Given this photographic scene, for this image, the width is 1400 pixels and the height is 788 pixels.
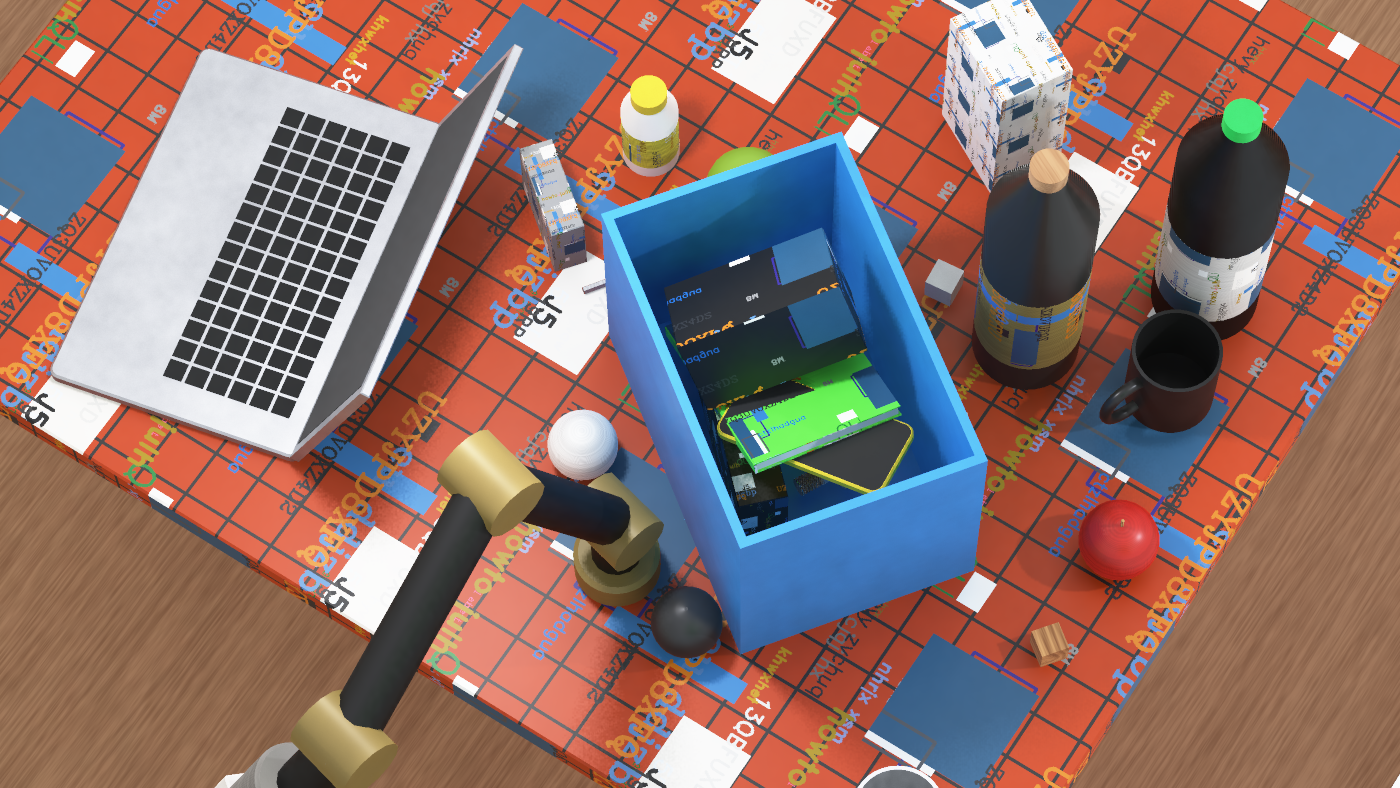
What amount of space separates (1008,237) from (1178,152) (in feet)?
0.509

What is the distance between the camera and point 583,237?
11.773 ft

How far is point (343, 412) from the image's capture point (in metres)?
3.418

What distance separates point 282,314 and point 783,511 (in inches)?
17.93

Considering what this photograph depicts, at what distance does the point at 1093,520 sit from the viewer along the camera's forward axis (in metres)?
3.477

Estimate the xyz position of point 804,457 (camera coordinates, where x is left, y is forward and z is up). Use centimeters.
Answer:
(-8.1, 339.0, -4.9)

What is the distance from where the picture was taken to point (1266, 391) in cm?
357.8

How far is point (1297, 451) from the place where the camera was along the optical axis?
14.322ft

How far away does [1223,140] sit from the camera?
3349 mm

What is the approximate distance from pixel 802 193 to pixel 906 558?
11.91 inches

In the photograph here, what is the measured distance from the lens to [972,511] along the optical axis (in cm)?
339.7

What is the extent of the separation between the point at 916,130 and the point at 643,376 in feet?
1.190

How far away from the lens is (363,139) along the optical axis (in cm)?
366.6

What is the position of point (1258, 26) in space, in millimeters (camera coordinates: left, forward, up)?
(-472, 3717, 311)

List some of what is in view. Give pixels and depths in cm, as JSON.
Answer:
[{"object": "box", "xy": [553, 205], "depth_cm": 357.8}, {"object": "bottle", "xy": [650, 127], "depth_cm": 359.2}]
